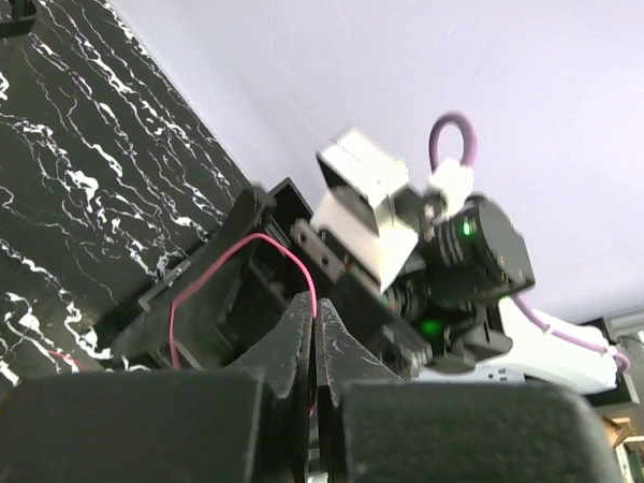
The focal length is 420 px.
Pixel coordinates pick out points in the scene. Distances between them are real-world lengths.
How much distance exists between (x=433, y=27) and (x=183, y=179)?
0.429 m

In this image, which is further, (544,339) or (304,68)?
(304,68)

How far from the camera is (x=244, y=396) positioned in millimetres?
40

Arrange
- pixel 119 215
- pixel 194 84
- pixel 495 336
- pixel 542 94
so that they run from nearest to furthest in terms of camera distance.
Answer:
1. pixel 495 336
2. pixel 119 215
3. pixel 542 94
4. pixel 194 84

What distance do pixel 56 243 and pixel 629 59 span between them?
2.423ft

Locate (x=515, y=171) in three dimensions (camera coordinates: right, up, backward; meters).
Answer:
(0.303, 0.110, -0.653)

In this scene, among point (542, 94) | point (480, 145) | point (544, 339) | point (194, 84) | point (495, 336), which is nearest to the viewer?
point (495, 336)

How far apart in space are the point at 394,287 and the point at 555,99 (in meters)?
0.479

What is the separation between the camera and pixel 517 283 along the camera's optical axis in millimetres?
249

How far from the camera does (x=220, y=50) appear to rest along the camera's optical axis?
2.336ft

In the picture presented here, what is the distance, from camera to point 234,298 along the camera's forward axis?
0.270 m

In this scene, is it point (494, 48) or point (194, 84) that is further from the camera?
point (194, 84)

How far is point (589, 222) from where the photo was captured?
65.8 cm

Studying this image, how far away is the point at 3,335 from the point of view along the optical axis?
407 millimetres

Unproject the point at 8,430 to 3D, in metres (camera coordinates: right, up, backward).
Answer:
(-0.023, -0.014, -0.030)

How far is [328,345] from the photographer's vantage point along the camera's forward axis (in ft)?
0.324

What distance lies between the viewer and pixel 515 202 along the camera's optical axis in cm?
68.0

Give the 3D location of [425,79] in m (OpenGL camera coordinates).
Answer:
(0.155, 0.242, -0.629)

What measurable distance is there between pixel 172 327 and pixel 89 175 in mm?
390

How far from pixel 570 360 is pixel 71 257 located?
54.3 cm

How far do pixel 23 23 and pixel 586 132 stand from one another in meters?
0.655

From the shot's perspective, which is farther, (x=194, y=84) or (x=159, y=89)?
(x=194, y=84)

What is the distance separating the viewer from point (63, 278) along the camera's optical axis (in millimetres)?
469
